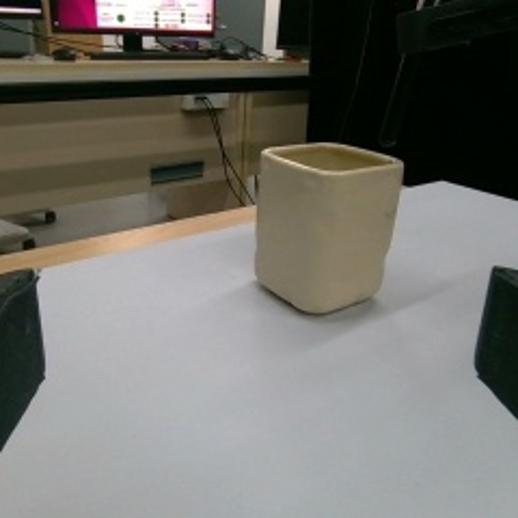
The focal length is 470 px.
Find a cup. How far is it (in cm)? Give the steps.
Pixel: (326, 225)
Edges: (257, 226), (391, 231)
Size in the image = sqrt((391 - 257)^2 + (231 - 226)^2) = 134 px
True size ≈ 9.4 cm
Distance = focal length * true size / size in the image = 470 * 9.4 / 134 = 33.0 cm
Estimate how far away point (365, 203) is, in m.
0.308
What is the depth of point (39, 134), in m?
1.337
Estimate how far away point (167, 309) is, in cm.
34.6
